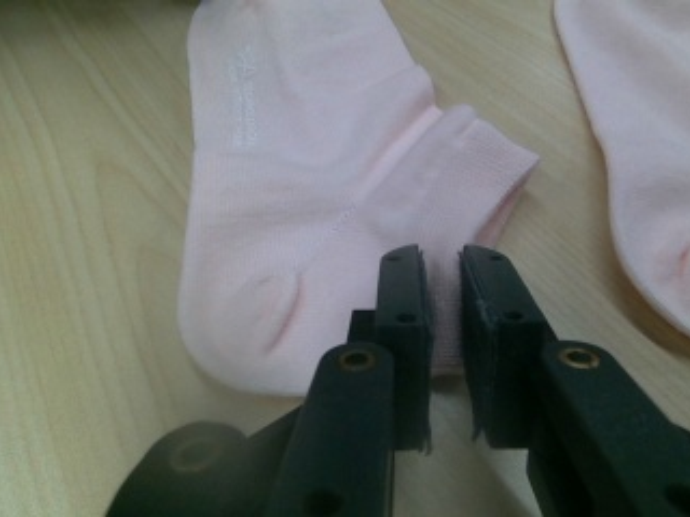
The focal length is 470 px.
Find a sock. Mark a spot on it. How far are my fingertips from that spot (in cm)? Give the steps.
Where the fingertips would meet: at (437, 285), depth ≈ 11.2 cm
Sock: at (341, 175), depth ≈ 12.6 cm
Forward = object depth − fingertip depth = 12.6 − 11.2 = 1.4 cm
Right of the fingertips ≈ -2.4 cm
Down from the fingertips ≈ -2.9 cm
Straight-line distance = √(forward² + right² + down²) = √(1.4² + (-2.4)² + (-2.9)²) = 4.0 cm
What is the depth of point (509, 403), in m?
0.07
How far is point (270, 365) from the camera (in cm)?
9.4
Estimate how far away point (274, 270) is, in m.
0.10
